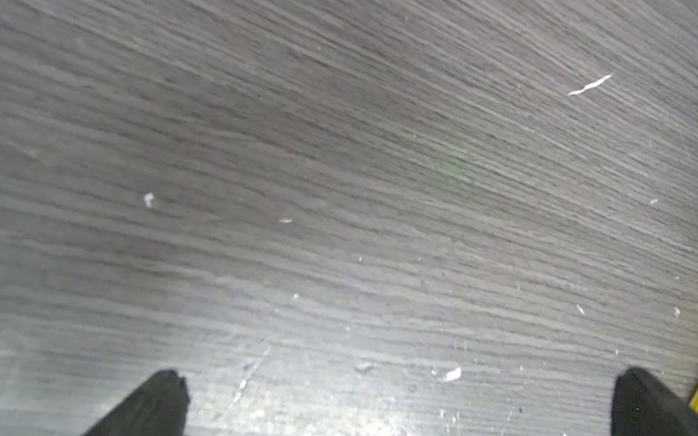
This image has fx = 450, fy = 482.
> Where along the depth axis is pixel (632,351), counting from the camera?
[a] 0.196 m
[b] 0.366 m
a
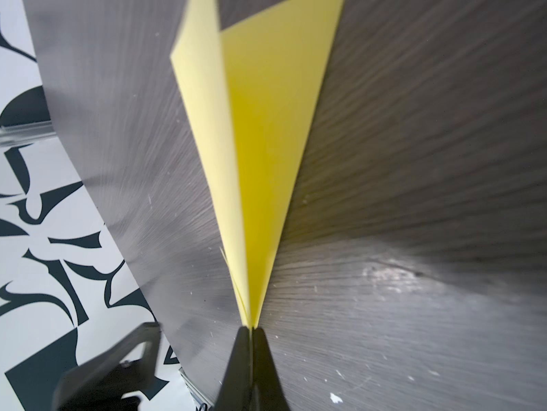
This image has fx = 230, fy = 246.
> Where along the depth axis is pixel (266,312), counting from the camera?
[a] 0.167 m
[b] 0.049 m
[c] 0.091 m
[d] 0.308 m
a
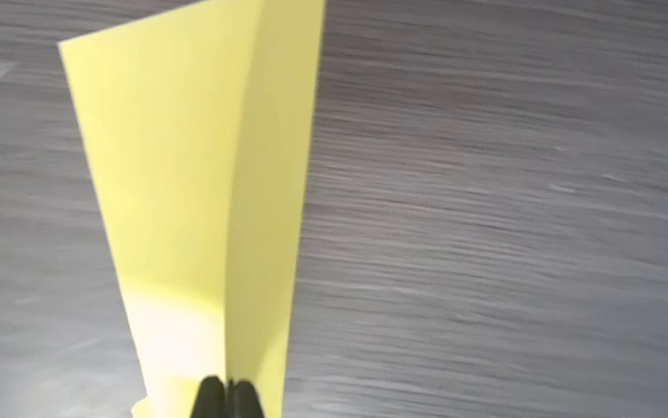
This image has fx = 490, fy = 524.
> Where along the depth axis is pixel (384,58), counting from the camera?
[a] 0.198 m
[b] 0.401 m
a
